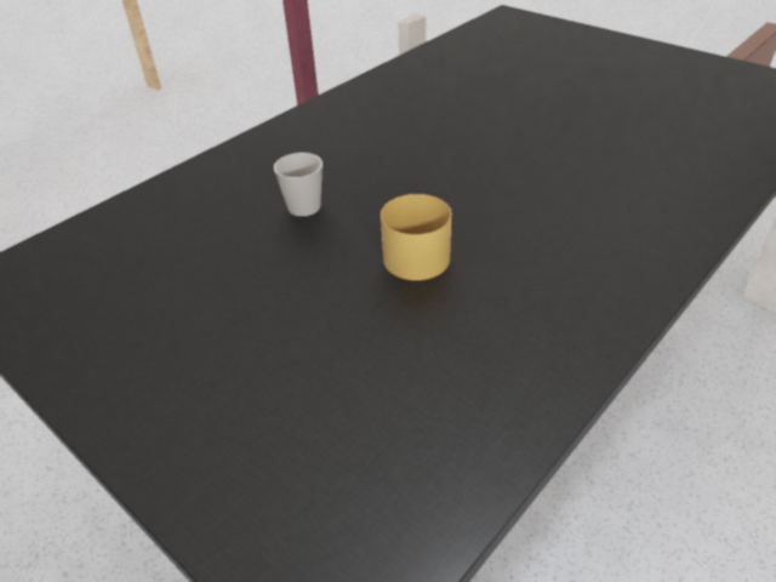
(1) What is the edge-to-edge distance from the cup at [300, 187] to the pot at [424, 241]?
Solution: 15.4cm
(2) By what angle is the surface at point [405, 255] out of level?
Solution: 90°
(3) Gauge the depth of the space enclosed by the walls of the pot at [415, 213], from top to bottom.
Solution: 8.3cm
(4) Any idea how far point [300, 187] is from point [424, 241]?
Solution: 26.2cm
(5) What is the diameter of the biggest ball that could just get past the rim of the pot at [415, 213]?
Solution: 10.4cm
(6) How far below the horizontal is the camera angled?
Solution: 41°
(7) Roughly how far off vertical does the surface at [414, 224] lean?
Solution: 0°
